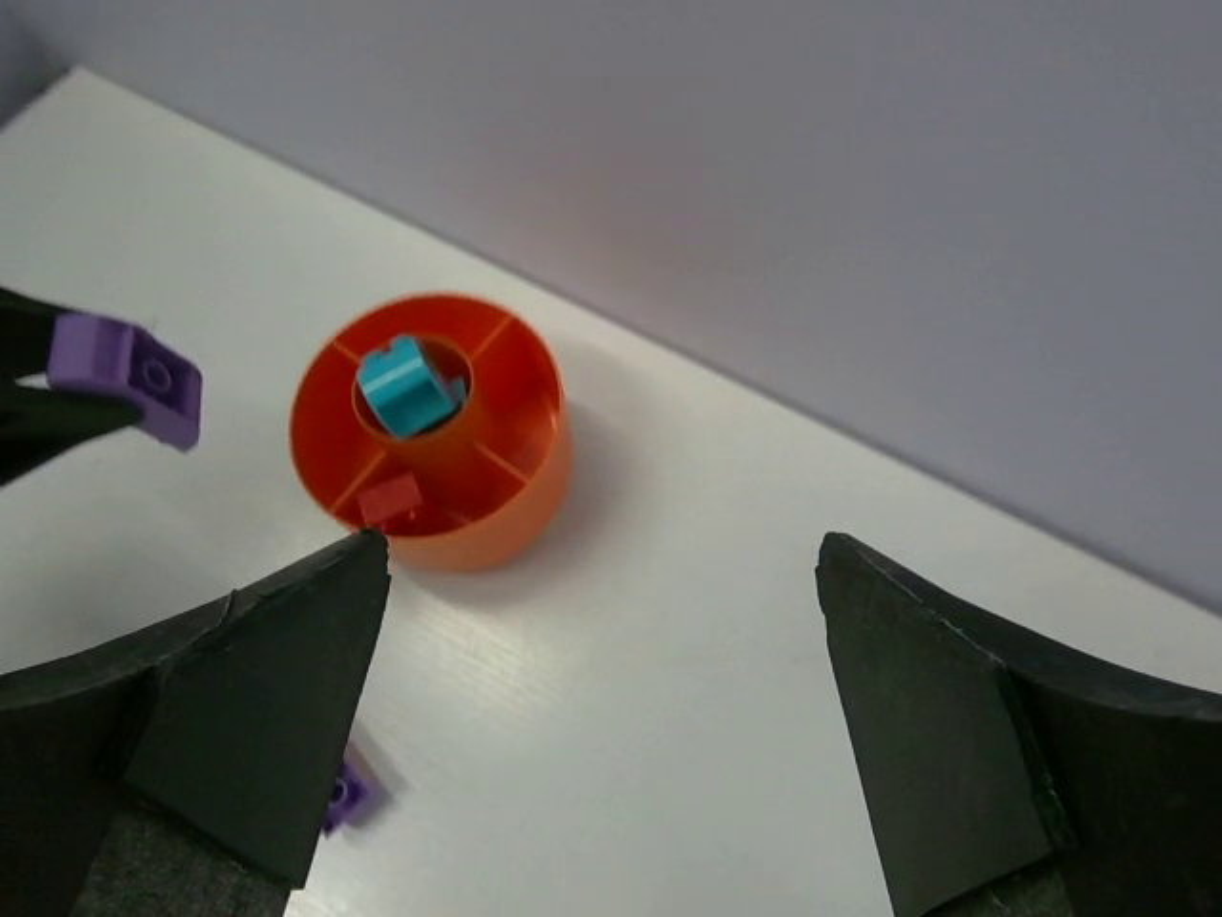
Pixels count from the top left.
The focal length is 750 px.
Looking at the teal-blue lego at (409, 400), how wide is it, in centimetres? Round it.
Something like 3 cm.
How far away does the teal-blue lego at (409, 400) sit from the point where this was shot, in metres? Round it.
Depth: 0.35 m.
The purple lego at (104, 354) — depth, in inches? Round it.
Somewhere near 11 in.
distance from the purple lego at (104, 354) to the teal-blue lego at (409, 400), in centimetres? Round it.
Around 12 cm, point to point.
